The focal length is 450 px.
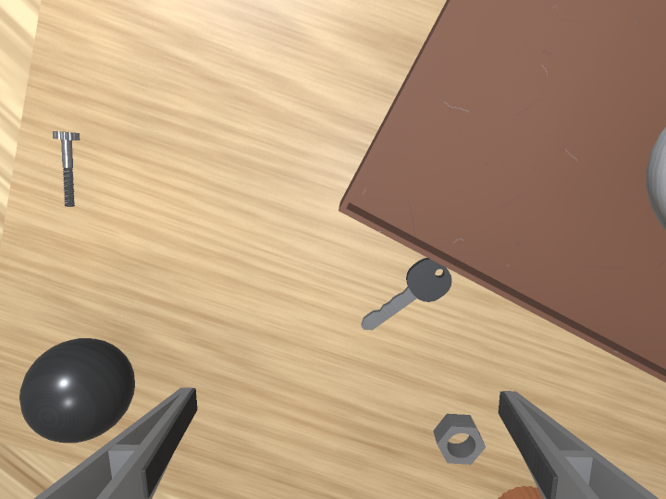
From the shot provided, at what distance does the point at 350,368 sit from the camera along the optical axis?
8.19 inches

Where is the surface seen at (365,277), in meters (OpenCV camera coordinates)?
(0.015, 0.013, 0.198)

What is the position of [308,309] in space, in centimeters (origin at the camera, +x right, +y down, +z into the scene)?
(-1.1, 2.7, 20.2)

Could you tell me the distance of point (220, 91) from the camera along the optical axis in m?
0.182

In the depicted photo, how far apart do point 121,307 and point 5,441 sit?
0.099 meters

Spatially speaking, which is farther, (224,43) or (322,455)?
(322,455)

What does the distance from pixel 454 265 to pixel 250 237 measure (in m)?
0.087

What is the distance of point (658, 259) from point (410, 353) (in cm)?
11.2

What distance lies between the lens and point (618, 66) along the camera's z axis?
0.172 meters

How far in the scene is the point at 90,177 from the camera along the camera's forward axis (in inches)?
7.58

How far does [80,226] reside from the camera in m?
0.198

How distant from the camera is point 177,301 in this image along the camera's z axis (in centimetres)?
20.4

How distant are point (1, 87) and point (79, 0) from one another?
0.051 metres

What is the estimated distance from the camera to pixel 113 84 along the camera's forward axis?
183 millimetres

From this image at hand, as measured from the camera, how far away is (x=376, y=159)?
18.3 centimetres

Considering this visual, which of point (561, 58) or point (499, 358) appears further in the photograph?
point (499, 358)
